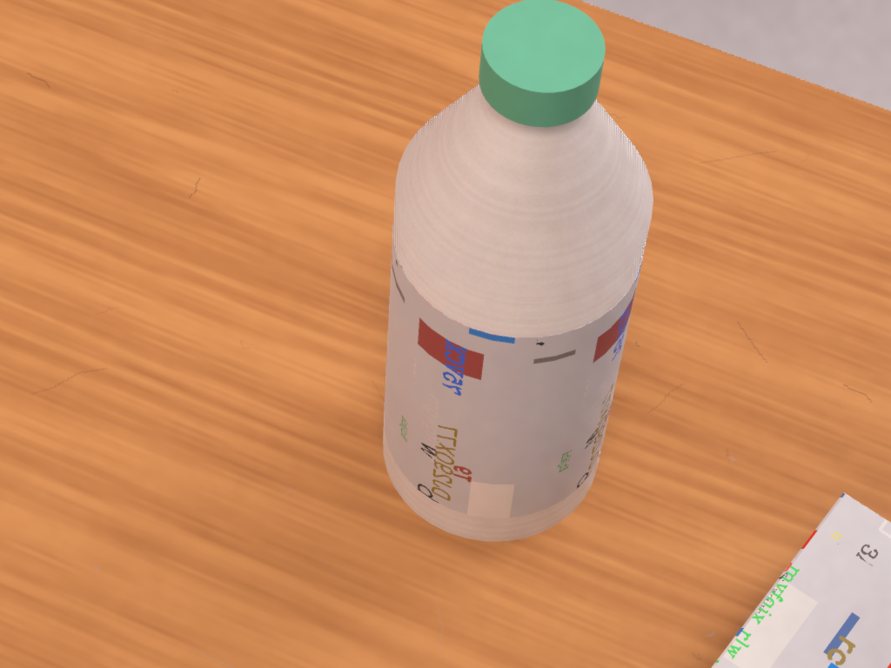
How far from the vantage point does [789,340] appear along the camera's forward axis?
704 mm

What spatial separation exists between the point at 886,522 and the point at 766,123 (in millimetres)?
184

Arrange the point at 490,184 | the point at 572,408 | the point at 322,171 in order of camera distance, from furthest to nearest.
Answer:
the point at 322,171 → the point at 572,408 → the point at 490,184

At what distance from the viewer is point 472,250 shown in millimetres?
544

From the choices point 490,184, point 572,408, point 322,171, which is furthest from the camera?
point 322,171

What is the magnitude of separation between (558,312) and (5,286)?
8.93 inches

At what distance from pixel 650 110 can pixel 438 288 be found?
0.22 m

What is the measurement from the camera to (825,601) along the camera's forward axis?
60.9cm

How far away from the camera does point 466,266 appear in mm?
546

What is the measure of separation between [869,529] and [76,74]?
0.32 meters

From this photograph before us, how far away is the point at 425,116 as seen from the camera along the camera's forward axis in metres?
0.75

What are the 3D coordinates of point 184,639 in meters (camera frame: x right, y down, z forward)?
(-0.077, 0.091, 0.634)

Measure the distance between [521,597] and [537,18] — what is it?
201 millimetres

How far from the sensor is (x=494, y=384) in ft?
1.91

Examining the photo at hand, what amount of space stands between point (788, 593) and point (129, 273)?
24.3 centimetres

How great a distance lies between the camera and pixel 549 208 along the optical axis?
53.6 centimetres

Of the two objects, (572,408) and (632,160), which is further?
(572,408)

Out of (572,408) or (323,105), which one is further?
(323,105)

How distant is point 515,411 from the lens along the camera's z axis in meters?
0.59

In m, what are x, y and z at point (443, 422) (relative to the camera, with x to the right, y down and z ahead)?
(-0.001, 0.025, 0.608)

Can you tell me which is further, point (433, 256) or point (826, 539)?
point (826, 539)

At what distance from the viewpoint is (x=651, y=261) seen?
28.30 inches

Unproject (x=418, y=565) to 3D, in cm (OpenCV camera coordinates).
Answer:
(-0.8, 7.1, 65.1)
